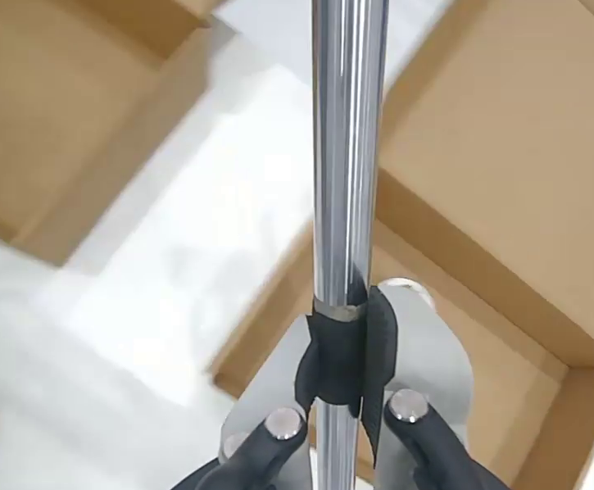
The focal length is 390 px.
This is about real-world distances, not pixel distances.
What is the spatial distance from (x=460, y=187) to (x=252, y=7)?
1.013ft

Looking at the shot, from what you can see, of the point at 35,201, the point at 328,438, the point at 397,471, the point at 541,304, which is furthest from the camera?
the point at 35,201

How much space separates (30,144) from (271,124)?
0.197m

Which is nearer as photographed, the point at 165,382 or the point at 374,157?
the point at 374,157

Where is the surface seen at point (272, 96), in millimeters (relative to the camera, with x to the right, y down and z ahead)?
(-23, -135, 400)

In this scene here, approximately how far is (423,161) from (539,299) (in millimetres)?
155

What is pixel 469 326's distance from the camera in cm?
35.7

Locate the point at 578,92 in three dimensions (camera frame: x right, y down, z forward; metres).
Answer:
(0.220, -0.122, 0.294)

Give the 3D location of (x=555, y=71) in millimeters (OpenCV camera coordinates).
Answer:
(199, -135, 294)

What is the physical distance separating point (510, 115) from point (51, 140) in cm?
37.3

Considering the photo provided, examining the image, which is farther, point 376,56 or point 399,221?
point 399,221

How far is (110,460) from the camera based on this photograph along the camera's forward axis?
313 millimetres

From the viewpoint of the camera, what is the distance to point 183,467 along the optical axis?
1.036 ft

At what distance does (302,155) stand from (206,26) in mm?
126

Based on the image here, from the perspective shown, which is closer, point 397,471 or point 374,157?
point 397,471

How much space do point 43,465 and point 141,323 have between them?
12.6 centimetres

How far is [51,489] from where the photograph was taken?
304 millimetres

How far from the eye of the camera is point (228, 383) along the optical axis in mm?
304

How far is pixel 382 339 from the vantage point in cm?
10.1

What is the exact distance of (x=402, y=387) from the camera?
91mm

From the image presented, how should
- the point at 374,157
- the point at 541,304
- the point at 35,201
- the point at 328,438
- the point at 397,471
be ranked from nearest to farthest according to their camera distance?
1. the point at 397,471
2. the point at 374,157
3. the point at 328,438
4. the point at 541,304
5. the point at 35,201

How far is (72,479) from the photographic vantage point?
307mm

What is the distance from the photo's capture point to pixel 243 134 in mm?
388
